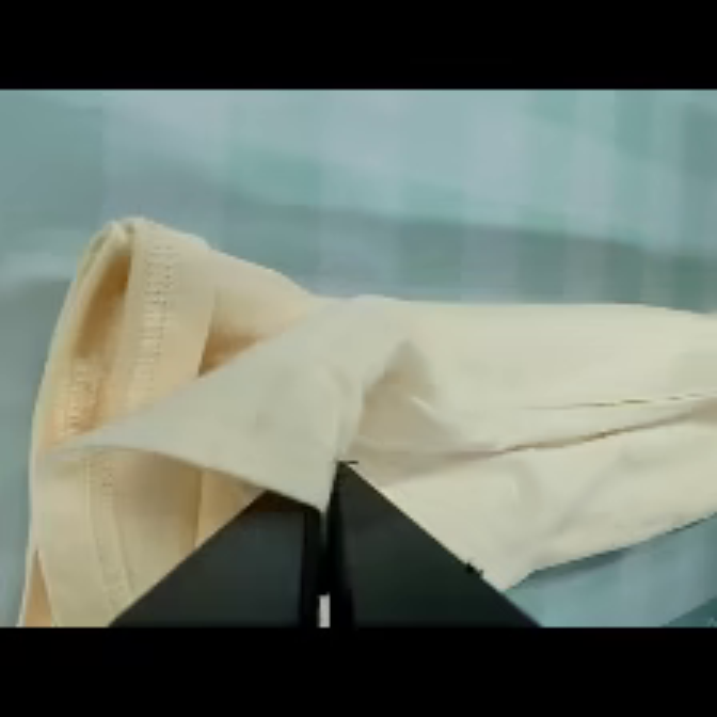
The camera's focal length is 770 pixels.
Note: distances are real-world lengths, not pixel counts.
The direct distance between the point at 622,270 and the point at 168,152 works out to 0.268 m.
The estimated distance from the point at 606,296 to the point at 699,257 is 0.112 m.
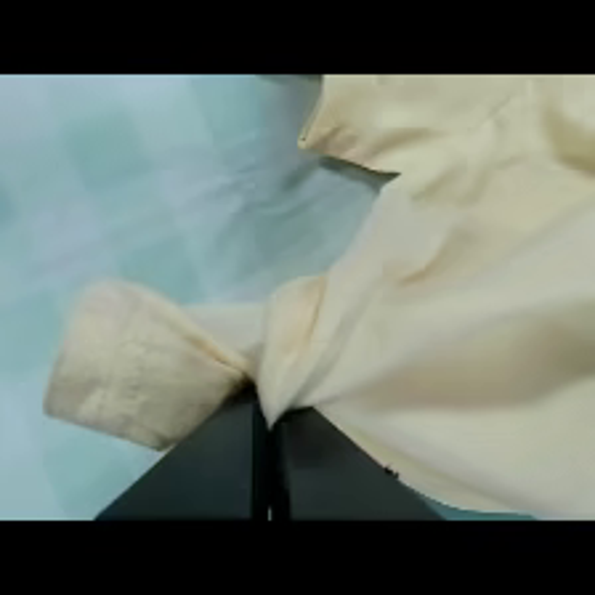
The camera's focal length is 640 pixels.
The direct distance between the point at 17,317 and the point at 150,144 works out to 0.120 m.
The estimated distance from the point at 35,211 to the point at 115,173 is 0.047 m.
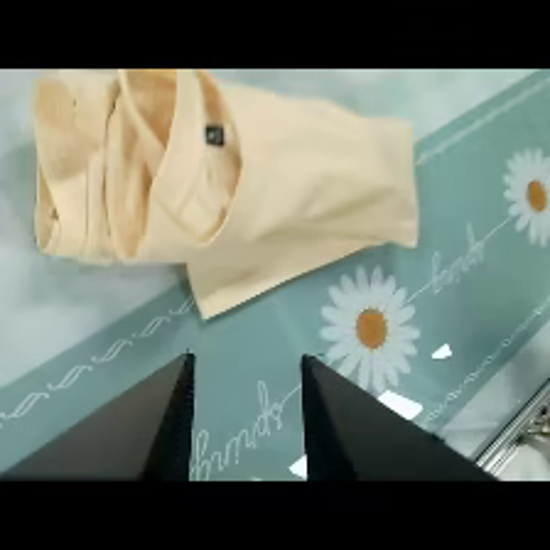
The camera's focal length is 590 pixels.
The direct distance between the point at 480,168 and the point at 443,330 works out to 0.199 m.
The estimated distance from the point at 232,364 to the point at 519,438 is 0.349 m.
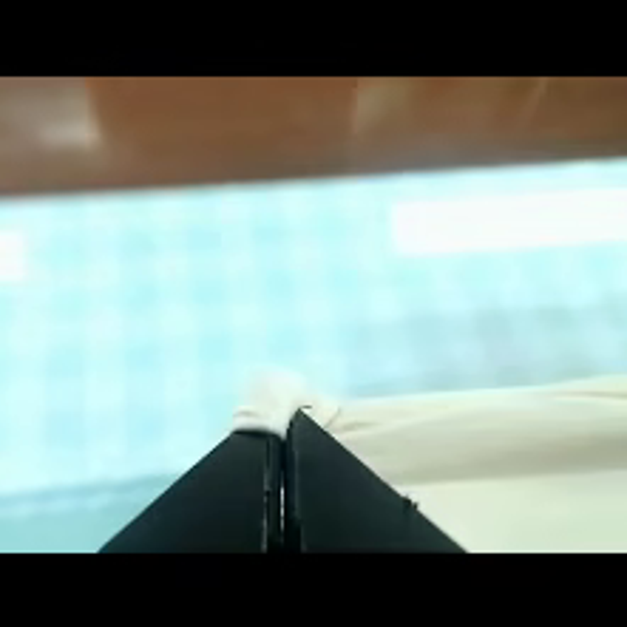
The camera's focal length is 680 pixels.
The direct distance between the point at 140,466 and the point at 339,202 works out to 0.407 m.
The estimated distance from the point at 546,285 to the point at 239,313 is 0.362 m.
